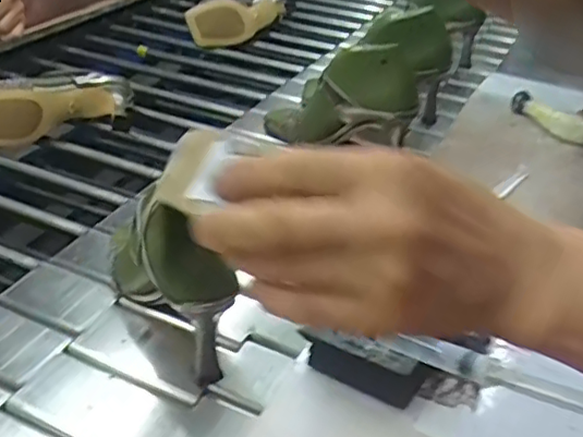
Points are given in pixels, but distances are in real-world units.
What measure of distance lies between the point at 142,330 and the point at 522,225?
40.1 centimetres

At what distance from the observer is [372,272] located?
0.250m

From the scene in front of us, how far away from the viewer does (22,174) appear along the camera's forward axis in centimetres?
82.2

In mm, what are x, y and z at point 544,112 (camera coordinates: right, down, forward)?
(320, -134, 781)

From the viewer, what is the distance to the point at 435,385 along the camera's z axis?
0.434m

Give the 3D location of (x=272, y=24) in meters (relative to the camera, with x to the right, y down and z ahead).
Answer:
(-0.034, -0.370, 1.217)

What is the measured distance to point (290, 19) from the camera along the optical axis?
126.5 cm

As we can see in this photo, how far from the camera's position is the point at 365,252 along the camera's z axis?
0.250 metres

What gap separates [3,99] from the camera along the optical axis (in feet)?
2.529

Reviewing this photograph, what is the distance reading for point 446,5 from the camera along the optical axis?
38.80 inches

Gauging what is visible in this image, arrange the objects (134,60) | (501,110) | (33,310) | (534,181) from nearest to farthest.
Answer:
(33,310) → (534,181) → (501,110) → (134,60)

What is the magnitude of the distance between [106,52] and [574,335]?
1.025 meters

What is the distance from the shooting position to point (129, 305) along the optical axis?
580 millimetres

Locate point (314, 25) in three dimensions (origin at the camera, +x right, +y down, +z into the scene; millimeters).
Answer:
(48, -392, 1290)

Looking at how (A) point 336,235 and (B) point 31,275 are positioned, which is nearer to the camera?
(A) point 336,235

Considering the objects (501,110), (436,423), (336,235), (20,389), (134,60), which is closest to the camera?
(336,235)

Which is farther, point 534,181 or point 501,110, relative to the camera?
point 501,110

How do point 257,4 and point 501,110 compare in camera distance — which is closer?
point 501,110

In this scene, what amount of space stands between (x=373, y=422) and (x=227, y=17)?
85.8 cm

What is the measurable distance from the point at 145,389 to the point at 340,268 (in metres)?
0.303

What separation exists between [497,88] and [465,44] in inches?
8.53

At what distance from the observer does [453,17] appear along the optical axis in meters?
0.993

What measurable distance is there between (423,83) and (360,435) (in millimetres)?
593
